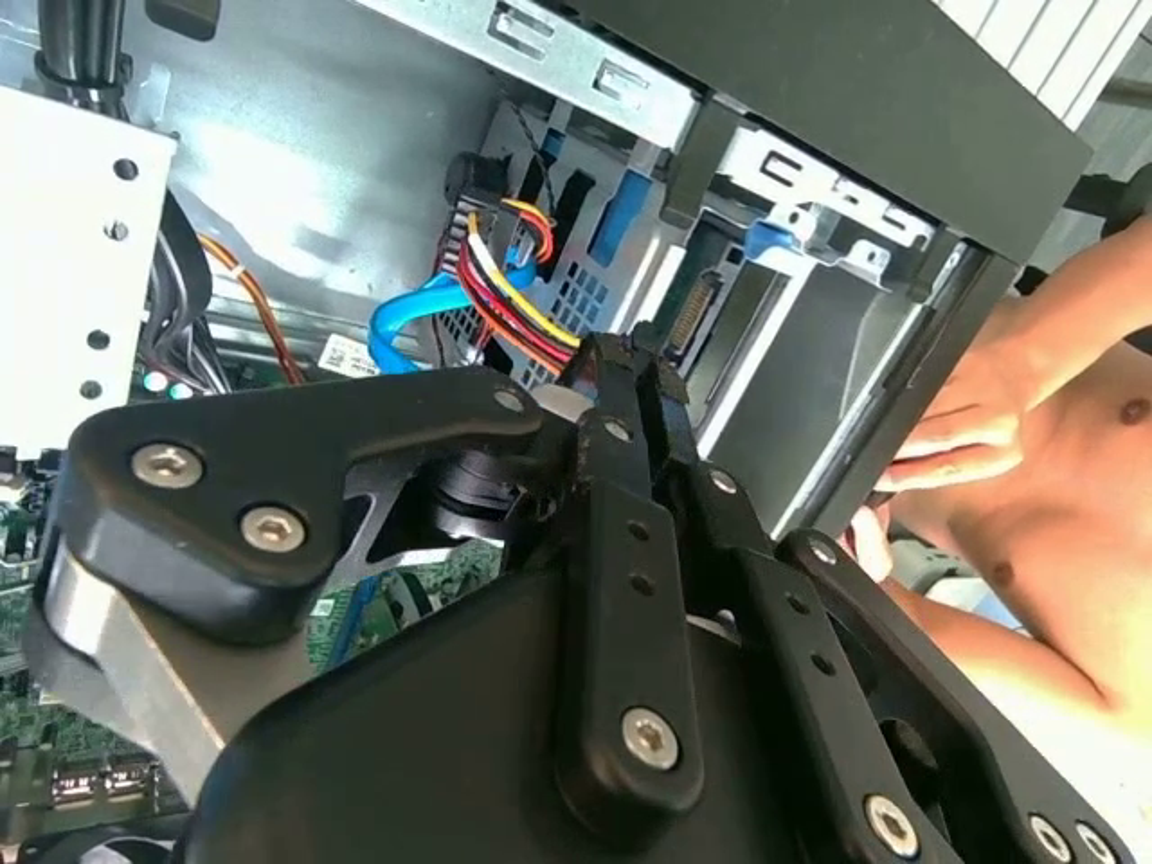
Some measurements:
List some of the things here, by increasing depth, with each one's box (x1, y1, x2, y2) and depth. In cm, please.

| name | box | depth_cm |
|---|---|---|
| black cable bundle | [36, 0, 232, 394] | 11.9 |
| blue cable | [369, 263, 536, 374] | 19.2 |
| orange wire | [200, 234, 306, 385] | 26.2 |
| green circuit board | [0, 542, 500, 848] | 33.9 |
| blue cable | [328, 576, 382, 670] | 36.5 |

